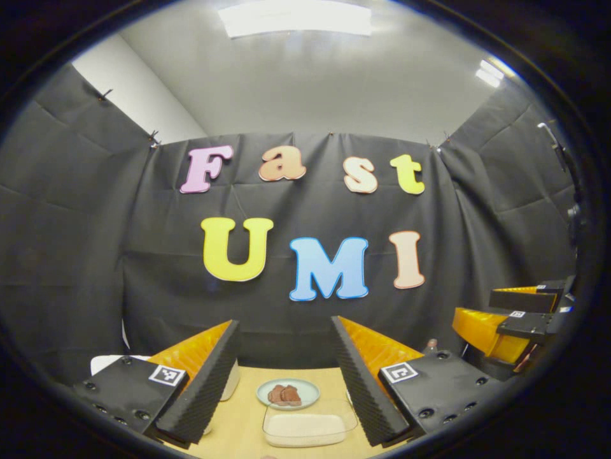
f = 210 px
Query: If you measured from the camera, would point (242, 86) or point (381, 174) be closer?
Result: Comparing point (242, 86) and point (381, 174), the smaller distance from the camera belongs to point (381, 174).
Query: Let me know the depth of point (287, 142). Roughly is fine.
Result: The distance between the lens and point (287, 142) is 1120mm.
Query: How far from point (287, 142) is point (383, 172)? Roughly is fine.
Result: As the crow flies, point (383, 172) to point (287, 142) is 595mm.
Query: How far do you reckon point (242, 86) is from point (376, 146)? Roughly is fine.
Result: The real-world distance between point (242, 86) and point (376, 146) is approximately 1812mm.
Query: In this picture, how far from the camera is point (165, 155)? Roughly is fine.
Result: From the lens, point (165, 155) is about 1068mm away.
